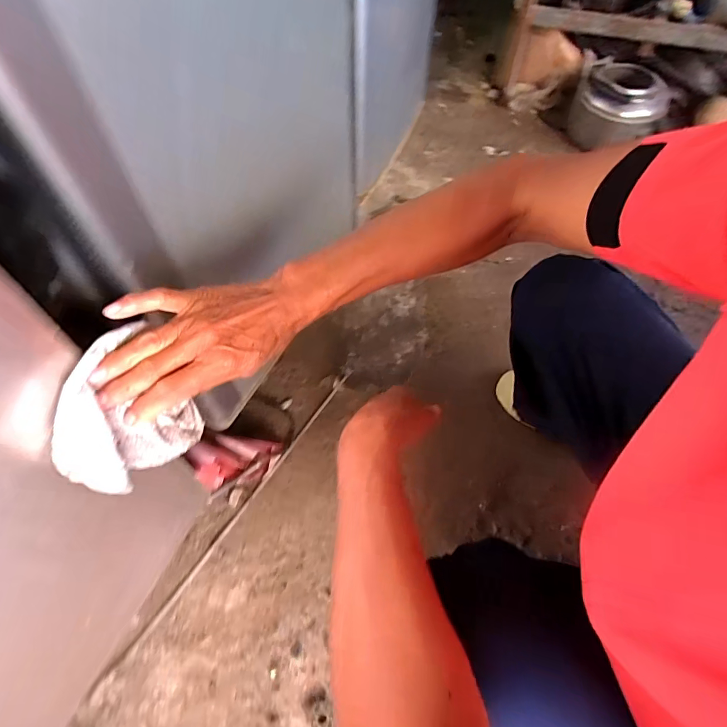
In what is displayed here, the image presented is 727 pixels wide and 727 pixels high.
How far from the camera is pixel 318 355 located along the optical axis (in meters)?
0.773

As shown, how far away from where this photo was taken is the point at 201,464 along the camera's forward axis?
0.609 metres

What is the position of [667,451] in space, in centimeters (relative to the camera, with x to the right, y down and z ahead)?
(16.3, 4.7, 21.9)

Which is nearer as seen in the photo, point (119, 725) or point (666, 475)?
point (666, 475)

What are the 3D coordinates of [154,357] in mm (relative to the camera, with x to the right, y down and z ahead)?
(-158, -5, 308)

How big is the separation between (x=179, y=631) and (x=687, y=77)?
1845 millimetres

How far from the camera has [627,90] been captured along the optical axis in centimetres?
109.5

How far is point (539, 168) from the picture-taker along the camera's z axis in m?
0.301

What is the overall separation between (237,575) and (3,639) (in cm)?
29.7

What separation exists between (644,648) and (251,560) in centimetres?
52.4

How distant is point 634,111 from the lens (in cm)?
109.7

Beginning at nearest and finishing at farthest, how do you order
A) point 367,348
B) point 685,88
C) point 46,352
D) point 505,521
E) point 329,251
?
point 46,352, point 329,251, point 505,521, point 367,348, point 685,88

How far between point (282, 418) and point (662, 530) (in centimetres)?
58.3

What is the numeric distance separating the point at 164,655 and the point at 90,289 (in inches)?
18.43

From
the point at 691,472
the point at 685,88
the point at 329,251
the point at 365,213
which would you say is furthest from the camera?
the point at 685,88

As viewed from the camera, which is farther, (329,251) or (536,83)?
(536,83)

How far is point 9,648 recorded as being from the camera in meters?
0.334

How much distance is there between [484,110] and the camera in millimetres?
1358

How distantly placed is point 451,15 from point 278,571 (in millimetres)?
2522

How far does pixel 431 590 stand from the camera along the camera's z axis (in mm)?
242

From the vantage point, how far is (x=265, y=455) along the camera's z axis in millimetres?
666

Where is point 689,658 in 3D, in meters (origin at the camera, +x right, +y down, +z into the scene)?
(0.140, 0.127, 0.176)
